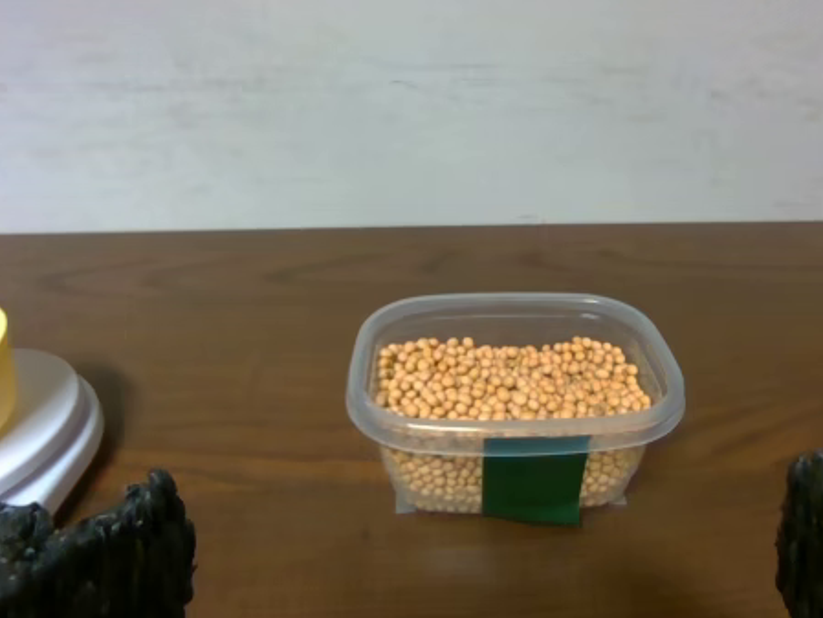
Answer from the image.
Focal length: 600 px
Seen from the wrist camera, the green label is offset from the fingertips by 1 inch to the right.
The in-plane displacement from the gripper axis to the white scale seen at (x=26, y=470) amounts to 8 inches to the left and 4 inches down.
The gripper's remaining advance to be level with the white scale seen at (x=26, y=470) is 6 inches.
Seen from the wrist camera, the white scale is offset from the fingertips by 8 inches to the left.
